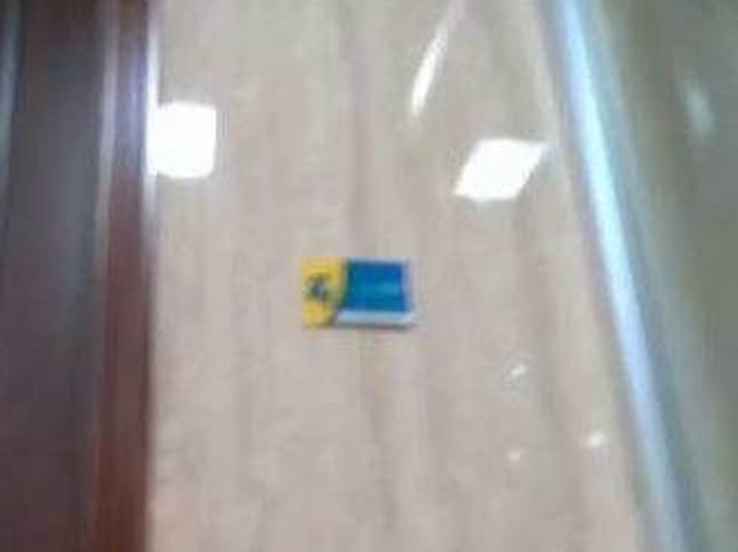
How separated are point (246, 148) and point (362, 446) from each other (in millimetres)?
234

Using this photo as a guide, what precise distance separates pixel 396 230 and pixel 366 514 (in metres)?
0.214

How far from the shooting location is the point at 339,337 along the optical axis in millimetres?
668

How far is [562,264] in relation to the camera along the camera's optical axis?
2.560ft

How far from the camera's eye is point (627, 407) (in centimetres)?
74.3

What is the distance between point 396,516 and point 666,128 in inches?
17.10

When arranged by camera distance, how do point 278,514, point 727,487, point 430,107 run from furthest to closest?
point 430,107 → point 727,487 → point 278,514

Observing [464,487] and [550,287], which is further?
[550,287]

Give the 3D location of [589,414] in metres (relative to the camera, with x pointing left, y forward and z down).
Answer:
(-0.200, 0.727, 0.098)

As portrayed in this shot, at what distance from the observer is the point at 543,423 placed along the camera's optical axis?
2.325 feet

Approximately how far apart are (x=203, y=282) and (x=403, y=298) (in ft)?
0.611

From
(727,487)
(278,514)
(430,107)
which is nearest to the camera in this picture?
(278,514)

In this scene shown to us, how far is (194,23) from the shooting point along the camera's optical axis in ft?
2.384

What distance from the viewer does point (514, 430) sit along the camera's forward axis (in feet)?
2.283

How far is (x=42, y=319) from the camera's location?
0.697 metres

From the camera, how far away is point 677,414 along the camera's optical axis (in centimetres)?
73.5

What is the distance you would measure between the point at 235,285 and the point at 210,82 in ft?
0.520

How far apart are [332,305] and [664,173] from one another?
36.8 centimetres

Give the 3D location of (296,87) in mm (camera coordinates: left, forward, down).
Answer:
(74, 745, -138)

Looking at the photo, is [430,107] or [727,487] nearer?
[727,487]

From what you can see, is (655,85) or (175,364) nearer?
(175,364)

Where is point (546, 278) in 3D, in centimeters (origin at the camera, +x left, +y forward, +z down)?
(-16.8, 76.8, 0.3)

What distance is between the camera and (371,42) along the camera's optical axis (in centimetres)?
80.1
